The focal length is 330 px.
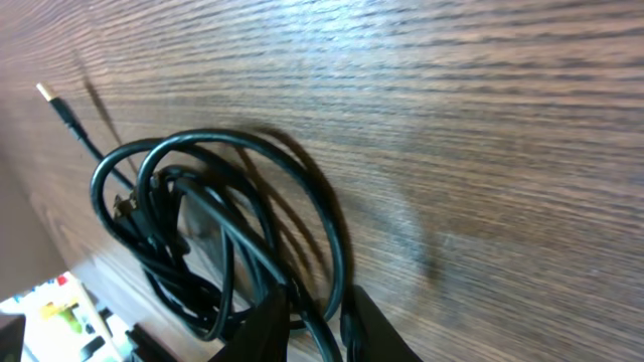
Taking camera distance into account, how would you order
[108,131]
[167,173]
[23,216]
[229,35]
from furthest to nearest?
[23,216] → [108,131] → [167,173] → [229,35]

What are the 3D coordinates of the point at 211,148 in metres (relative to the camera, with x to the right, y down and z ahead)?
(-0.051, -0.015, 0.156)

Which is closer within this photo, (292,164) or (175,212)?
(292,164)

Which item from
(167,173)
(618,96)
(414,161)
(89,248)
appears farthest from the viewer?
(89,248)

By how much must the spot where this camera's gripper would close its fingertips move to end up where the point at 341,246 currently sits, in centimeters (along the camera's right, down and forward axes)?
(0.9, -0.9, 3.3)

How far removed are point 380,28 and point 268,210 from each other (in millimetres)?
93

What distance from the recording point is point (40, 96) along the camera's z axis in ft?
0.99

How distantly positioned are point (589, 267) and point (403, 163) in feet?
0.17

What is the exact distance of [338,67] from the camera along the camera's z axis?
3.89 inches

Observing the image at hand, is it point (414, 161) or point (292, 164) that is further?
point (292, 164)

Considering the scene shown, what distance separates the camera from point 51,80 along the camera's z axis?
26.7 centimetres

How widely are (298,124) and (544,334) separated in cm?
10.1

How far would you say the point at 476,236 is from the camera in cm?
9.4

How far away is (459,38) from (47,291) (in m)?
2.33

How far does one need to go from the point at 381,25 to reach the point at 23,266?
36.53 inches

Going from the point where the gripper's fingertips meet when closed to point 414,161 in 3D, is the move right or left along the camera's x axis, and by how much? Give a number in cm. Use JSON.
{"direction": "right", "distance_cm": 2.8}

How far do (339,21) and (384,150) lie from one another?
4.0 centimetres

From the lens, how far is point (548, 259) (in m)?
0.08

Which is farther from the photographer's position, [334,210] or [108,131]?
[108,131]

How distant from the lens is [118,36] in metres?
0.17

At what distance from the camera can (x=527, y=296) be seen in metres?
0.09

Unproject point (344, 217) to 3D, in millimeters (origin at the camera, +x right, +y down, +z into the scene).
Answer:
(10, 14, 124)

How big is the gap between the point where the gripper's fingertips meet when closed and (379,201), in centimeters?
3.8

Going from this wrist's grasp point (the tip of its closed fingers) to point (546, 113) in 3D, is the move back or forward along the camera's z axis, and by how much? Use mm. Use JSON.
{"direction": "back", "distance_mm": 23}

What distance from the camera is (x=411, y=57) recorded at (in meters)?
0.08

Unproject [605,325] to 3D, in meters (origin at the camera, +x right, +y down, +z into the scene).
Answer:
(0.073, 0.037, 0.082)

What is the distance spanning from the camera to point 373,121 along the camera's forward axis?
0.324 feet
